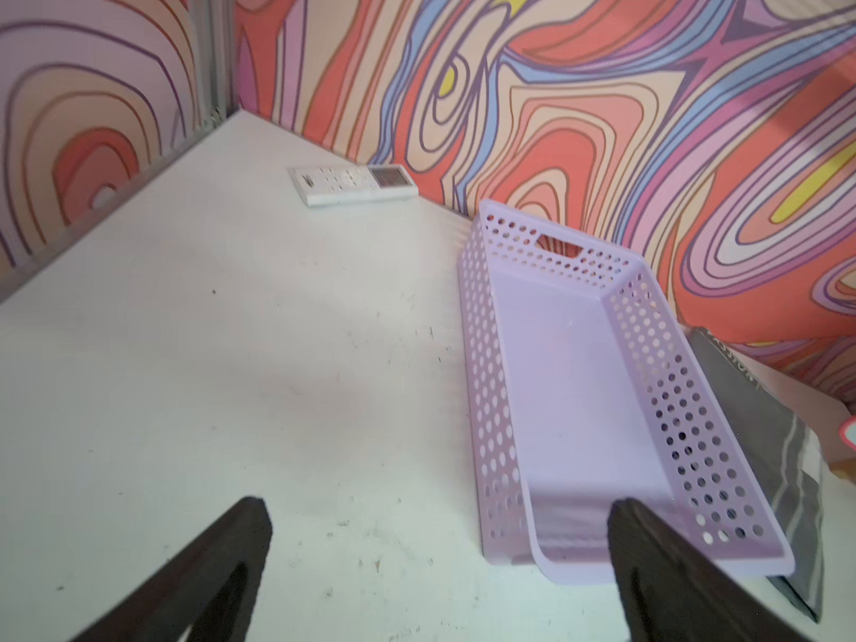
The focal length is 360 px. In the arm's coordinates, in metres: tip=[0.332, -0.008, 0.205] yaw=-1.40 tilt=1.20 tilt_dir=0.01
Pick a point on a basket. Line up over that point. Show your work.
Basket: at (597, 420)
Going straight down, the gripper lands at: (323, 589)
Error right in the image ≈ 0.271 m
Error up in the image ≈ 0.153 m
Image right, in the arm's axes = (cos(yaw), sin(yaw)) = (cos(-1.40), sin(-1.40)) = (0.170, -0.985)
Image up, in the arm's axes = (-sin(yaw), cos(yaw)) = (0.985, 0.170)
Move = error right × image right + error up × image up = 0.271 × (0.170, -0.985) + 0.153 × (0.985, 0.170) = (0.197, -0.241) m
Goal = tip + move = (0.332, -0.008) + (0.197, -0.241) = (0.529, -0.249) m
Distance to move = √(0.197² + (-0.241)²) = 0.311 m
Lined up before moving (within 0.02 m)? 0.311 ≥ 0.02, so no
